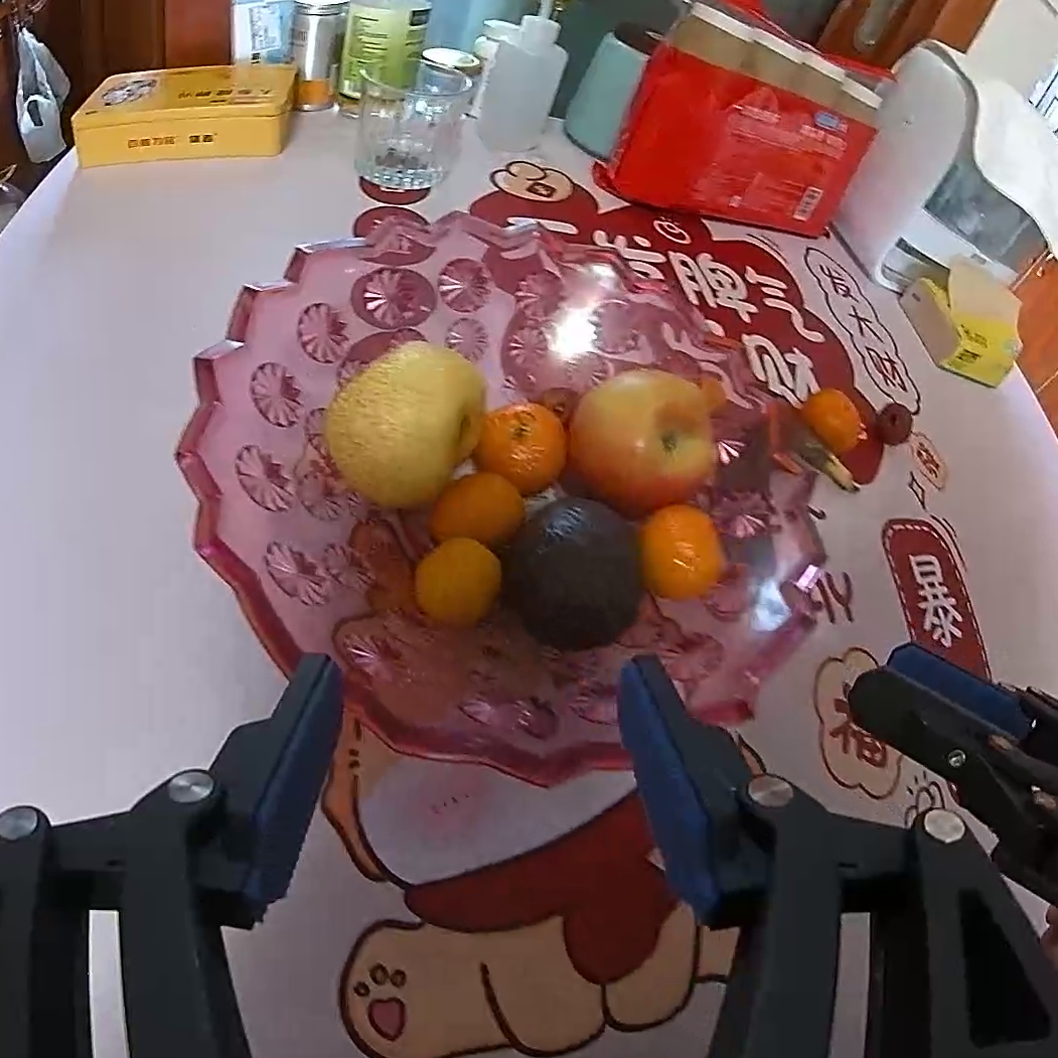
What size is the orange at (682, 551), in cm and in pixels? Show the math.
Physical span ≈ 3.9 cm
Edge pixels: (678, 504), (686, 598)
Span in the image = √((686 − 678)² + (598 − 504)²) = 94 px
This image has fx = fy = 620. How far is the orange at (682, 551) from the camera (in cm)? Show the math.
Depth = focal length × physical span / span in the image = 620 × 3.9 / 94 = 25.7 cm
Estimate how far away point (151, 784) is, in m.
0.207
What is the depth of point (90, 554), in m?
0.246
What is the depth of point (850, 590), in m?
0.331
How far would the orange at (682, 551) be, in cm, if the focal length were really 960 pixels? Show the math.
Depth = focal length × physical span / span in the image = 960 × 3.9 / 94 = 39.8 cm
